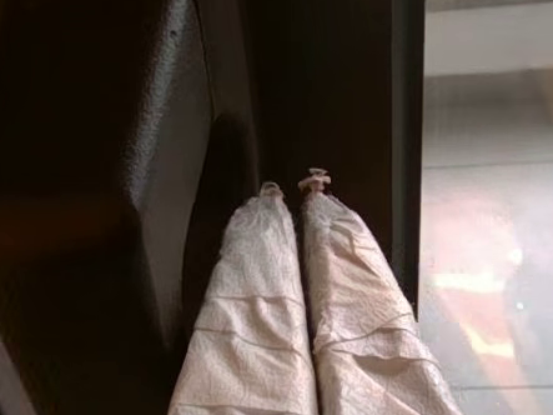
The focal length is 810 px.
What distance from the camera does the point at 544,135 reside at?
1.657 m

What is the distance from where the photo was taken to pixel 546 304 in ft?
4.479

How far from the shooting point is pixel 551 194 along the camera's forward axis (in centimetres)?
154.6

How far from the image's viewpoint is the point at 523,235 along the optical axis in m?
1.477
